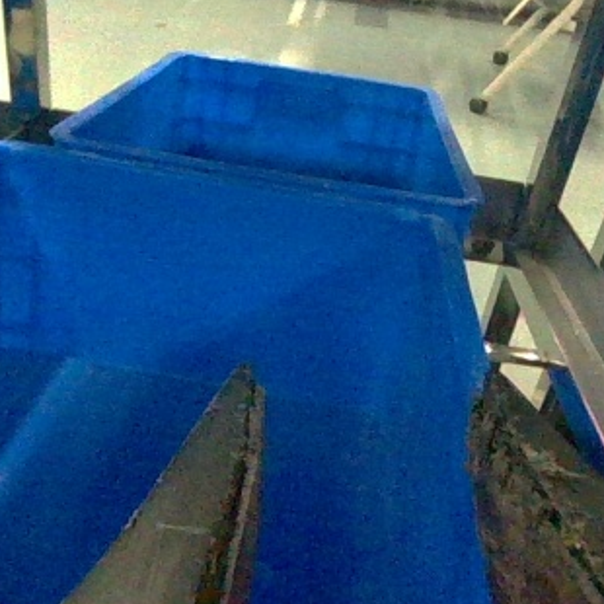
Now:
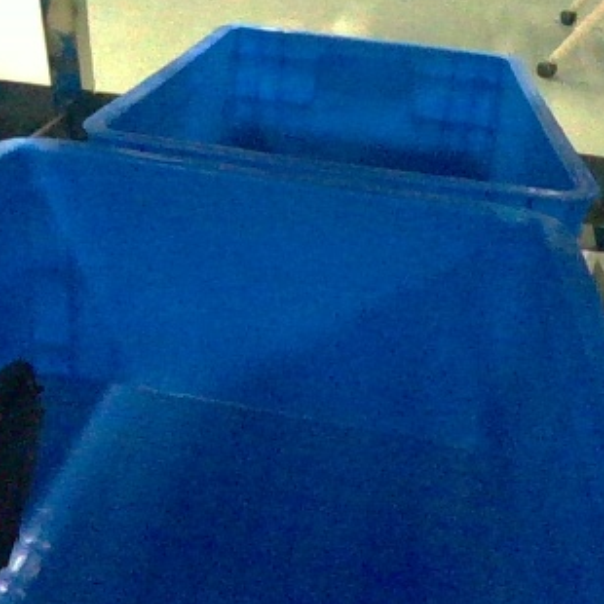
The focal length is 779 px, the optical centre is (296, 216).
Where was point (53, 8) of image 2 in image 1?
[16, 31]
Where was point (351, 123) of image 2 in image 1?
[286, 145]
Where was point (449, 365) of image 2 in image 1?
[355, 342]
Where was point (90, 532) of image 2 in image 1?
[48, 474]
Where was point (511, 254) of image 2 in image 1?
[405, 247]
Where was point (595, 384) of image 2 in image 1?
[449, 333]
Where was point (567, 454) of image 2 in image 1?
[432, 392]
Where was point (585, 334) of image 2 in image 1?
[449, 300]
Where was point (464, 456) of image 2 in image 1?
[367, 420]
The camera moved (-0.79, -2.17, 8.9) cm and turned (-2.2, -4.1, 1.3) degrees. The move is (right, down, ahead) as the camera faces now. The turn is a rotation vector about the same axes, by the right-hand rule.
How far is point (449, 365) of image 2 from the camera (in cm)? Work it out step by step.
Match in image 1: (355, 342)
Lens distortion: small
With the camera's turn undone = (355, 342) rotated by (2.2, 4.1, -1.3) degrees = (414, 310)
Parallax in y = 310 − 365 = -55 px
Pixels from centre = 310 − 216 = 94 px
Depth = (focal length × move down − pixels from centre × move ahead) ÷ parallax = (779 × (-2.17) − 94 × 8.9) ÷ (-55) = (-1690.43 − 836.6) ÷ (-55) = -2527.03 ÷ (-55) = 45.9 cm
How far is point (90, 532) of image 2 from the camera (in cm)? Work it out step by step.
Match in image 1: (48, 474)
Lens distortion: small
With the camera's turn undone = (48, 474) rotated by (2.2, 4.1, -1.3) degrees = (116, 441)
Parallax in y = 441 − 532 = -91 px
Pixels from centre = 441 − 216 = 225 px
Depth = (focal length × move down − pixels from centre × move ahead) ÷ parallax = (779 × (-2.17) − 225 × 8.9) ÷ (-91) = (-1690.43 − 2002.5) ÷ (-91) = -3692.93 ÷ (-91) = 40.6 cm
